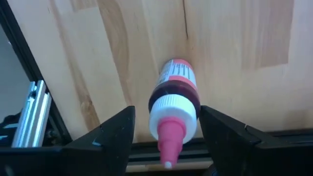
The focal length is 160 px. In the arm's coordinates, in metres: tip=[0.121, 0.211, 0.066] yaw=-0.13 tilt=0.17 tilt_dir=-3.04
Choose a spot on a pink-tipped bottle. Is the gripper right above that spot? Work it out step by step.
Pink-tipped bottle: pixel (172, 104)
Where the gripper would land: (171, 114)
Offset right in the picture ~ 0.002 m
Offset up in the picture ~ 0.017 m
Picture right, in the arm's axes = (cos(yaw), sin(yaw)) = (cos(-0.13), sin(-0.13)) = (0.992, -0.130)
Picture up, in the arm's axes = (-sin(yaw), cos(yaw)) = (0.130, 0.992)
Move = offset right * picture right + offset up * picture up = 0.002 * (0.992, -0.130) + 0.017 * (0.130, 0.992) = (0.004, 0.017) m
Target = tip + move = (0.121, 0.211) + (0.004, 0.017) = (0.125, 0.228) m
Length of the move = sqrt(0.004**2 + 0.017**2) = 0.017 m
Lined up (within 0.02 m)? 0.017 < 0.02, so yes
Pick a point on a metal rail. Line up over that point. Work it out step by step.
Metal rail: pixel (29, 117)
Where the gripper would land: (171, 114)
Offset right in the picture ~ -0.161 m
Offset up in the picture ~ -0.042 m
Picture right, in the arm's axes = (cos(yaw), sin(yaw)) = (cos(-0.13), sin(-0.13)) = (0.992, -0.130)
Picture up, in the arm's axes = (-sin(yaw), cos(yaw)) = (0.130, 0.992)
Move = offset right * picture right + offset up * picture up = -0.161 * (0.992, -0.130) + (-0.042) * (0.130, 0.992) = (-0.165, -0.021) m
Target = tip + move = (0.121, 0.211) + (-0.165, -0.021) = (-0.044, 0.190) m
Length of the move = sqrt((-0.165)**2 + (-0.021)**2) = 0.166 m
Lined up already (within 0.02 m)? 0.166 >= 0.02, so no
